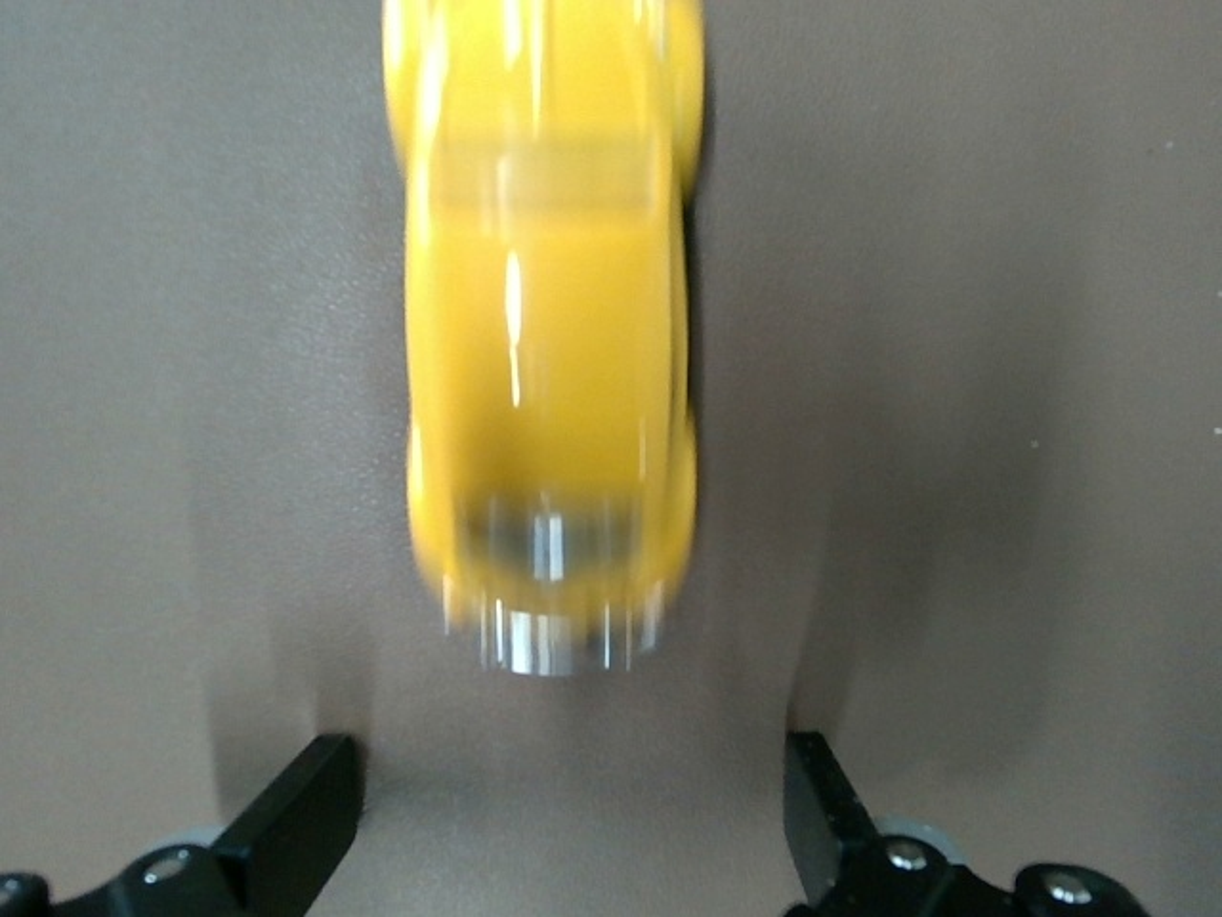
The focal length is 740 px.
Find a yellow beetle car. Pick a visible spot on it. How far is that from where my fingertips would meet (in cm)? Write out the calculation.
Where the fingertips would meet: at (570, 746), depth ≈ 16.4 cm
Yellow beetle car: at (545, 115), depth ≈ 10.4 cm
Ahead = object depth - fingertip depth = 10.4 - 16.4 = -6.0 cm
Right of the fingertips ≈ 0.0 cm
Down from the fingertips ≈ -11.2 cm
Distance = sqrt(ahead^2 + right^2 + down^2) = sqrt((-6.0)^2 + 0.0^2 + (-11.2)^2) = 12.7 cm
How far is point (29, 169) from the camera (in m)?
0.125
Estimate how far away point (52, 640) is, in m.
0.137
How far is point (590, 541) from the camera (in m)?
0.115
